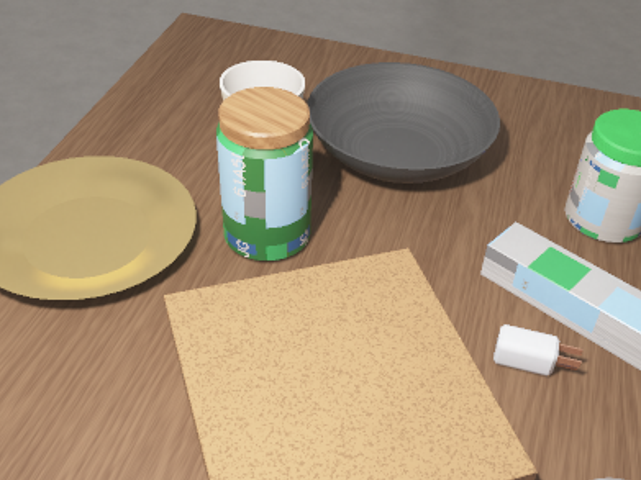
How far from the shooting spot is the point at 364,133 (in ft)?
2.760

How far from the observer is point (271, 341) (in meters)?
0.594

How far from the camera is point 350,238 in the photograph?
28.46 inches

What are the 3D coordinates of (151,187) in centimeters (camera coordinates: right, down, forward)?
(-15.5, -4.8, 74.8)

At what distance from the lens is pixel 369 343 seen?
0.595m

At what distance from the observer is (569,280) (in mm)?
638

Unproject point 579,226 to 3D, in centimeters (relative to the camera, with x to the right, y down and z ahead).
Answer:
(23.9, -1.2, 73.0)

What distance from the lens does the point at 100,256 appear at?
690 mm

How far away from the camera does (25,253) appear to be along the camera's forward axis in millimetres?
690

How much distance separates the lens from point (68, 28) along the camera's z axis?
8.076ft

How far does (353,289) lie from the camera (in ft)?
2.093

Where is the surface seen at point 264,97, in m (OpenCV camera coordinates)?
(-0.044, -0.113, 0.647)
